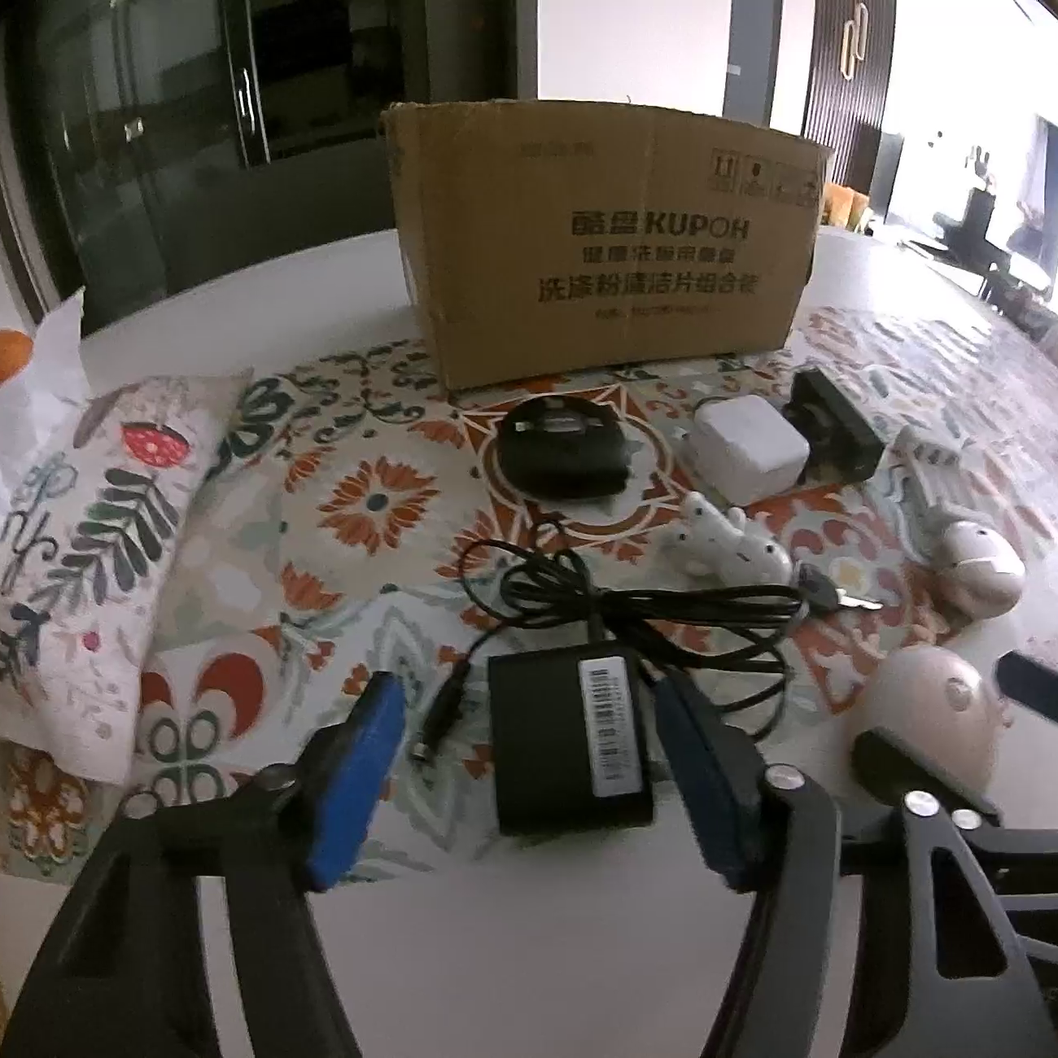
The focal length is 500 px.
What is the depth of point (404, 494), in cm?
21.5
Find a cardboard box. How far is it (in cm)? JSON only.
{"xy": [565, 237], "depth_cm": 19.4}
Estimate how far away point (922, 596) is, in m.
0.181
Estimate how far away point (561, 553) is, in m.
0.193
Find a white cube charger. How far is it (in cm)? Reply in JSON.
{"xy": [745, 449], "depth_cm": 19.3}
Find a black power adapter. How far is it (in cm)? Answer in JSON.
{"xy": [565, 710], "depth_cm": 12.6}
